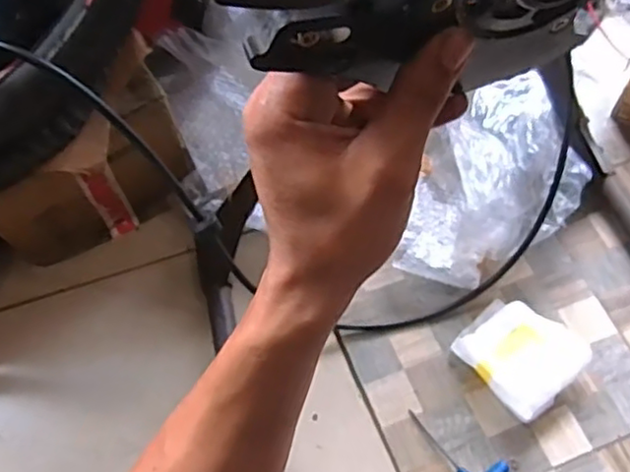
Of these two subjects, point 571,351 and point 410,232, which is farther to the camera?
point 410,232

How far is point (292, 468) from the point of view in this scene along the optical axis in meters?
0.91

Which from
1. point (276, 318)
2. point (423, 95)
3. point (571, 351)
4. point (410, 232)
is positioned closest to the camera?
point (423, 95)

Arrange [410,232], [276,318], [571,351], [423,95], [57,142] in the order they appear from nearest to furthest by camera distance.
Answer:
[423,95] < [276,318] < [57,142] < [571,351] < [410,232]

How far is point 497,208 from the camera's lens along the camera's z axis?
1018 millimetres

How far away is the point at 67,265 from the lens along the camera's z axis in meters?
1.06

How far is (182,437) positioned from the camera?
1.132 ft

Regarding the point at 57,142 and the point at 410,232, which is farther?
the point at 410,232

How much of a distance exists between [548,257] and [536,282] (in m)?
0.04

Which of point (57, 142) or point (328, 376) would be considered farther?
point (328, 376)

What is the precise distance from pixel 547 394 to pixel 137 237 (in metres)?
0.66

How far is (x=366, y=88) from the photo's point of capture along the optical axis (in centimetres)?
30.0

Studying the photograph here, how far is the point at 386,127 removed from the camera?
0.861 feet

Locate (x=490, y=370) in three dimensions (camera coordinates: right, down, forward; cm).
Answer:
(24.1, 18.4, 91.5)

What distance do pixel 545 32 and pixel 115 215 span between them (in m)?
0.86

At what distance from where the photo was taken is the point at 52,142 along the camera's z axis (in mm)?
830

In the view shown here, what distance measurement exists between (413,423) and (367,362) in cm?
10.8

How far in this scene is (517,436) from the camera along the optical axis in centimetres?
92.2

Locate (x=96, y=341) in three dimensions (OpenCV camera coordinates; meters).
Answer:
(-0.315, 0.153, 0.962)

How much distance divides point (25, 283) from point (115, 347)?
215mm

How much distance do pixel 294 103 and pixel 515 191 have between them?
2.675 ft

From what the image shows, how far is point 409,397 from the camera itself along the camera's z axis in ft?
3.10

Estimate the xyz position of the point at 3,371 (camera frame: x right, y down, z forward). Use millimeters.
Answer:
(-461, 200, 986)
